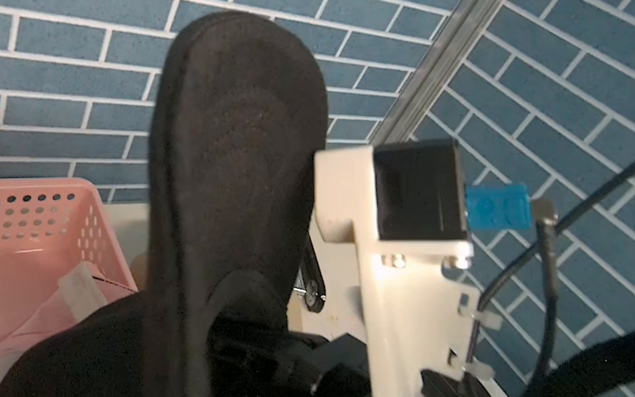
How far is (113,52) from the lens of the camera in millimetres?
457

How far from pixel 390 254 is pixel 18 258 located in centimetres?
42.6

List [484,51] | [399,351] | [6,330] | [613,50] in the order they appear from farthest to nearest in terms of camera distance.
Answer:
[484,51], [613,50], [6,330], [399,351]

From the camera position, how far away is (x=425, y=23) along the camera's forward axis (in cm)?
71.5

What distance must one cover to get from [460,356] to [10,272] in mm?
417

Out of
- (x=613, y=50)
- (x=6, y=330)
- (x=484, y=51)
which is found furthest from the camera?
(x=484, y=51)

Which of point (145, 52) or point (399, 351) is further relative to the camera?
point (145, 52)

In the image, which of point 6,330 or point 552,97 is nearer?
point 6,330

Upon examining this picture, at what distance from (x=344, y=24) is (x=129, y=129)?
0.949 ft

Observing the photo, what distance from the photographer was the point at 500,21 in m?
0.712

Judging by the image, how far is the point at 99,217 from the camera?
16.95 inches

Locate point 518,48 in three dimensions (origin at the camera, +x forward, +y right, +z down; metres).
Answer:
(0.702, 0.231, -0.177)

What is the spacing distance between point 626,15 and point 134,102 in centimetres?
53.0

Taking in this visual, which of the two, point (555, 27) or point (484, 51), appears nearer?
point (555, 27)

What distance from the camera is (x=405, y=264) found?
0.520 feet

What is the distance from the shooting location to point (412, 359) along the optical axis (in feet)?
0.542

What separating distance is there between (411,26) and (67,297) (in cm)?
54.1

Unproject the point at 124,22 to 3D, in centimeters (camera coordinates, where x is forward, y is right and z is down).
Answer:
(44.4, -18.6, -16.0)

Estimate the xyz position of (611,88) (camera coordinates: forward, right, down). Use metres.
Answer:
(0.651, 0.298, -0.117)

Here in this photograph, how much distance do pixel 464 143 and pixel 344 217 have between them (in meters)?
0.630

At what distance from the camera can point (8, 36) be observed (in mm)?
380

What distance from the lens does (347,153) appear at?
158 mm

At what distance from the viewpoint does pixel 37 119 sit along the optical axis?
454mm
